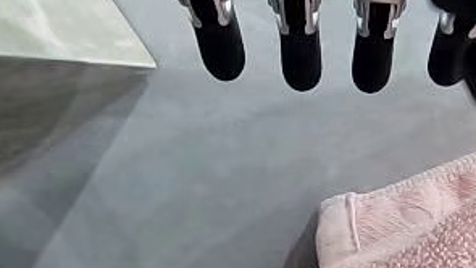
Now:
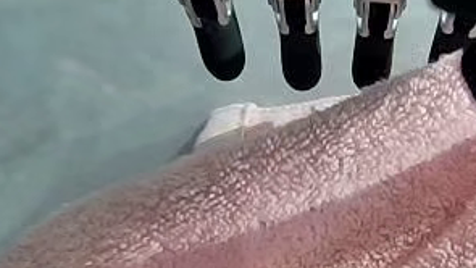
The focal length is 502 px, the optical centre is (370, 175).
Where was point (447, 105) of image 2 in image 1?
out of view
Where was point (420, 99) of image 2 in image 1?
out of view
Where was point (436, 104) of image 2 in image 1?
out of view
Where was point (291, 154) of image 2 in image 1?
out of view
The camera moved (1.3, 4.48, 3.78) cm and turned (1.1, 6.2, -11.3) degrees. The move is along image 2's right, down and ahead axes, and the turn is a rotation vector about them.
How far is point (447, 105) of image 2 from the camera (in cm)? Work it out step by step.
Match in image 1: out of view, so can't triangulate
Estimated depth ~ 14.6 cm
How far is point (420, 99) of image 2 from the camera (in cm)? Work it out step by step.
Match in image 1: out of view, so can't triangulate
Estimated depth ~ 14.6 cm
